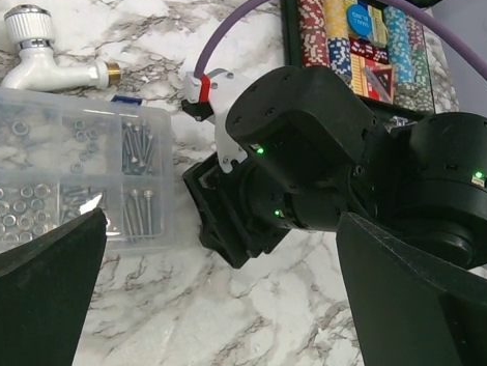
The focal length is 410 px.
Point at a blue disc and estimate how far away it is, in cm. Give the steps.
Position in the image: (357, 17)
Edges: (351, 5), (367, 37)
Span in the image = √((367 - 351)² + (37 - 5)²) = 36 px
Actual span ≈ 5.2 cm
Distance from the camera = focal length · actual span / span in the image = 410 · 5.2 / 36 = 59.2 cm
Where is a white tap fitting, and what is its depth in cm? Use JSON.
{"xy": [38, 73], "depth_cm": 35.2}
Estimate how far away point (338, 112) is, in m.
0.225
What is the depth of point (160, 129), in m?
0.393
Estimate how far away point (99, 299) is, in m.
0.365
